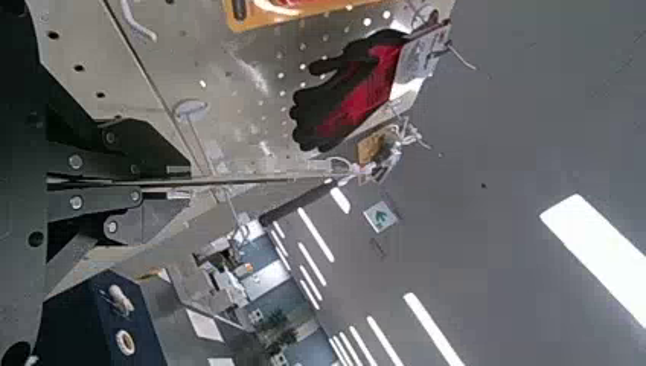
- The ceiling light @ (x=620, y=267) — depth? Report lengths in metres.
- 1.33 m
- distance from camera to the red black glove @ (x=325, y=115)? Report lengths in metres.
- 0.34 m
